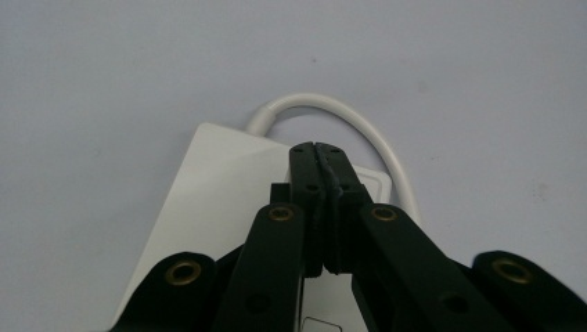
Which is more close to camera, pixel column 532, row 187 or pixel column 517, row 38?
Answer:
pixel column 532, row 187
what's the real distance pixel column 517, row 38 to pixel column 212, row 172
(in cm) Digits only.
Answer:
20.8
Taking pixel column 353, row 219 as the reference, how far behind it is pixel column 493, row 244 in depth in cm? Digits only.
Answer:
6.4
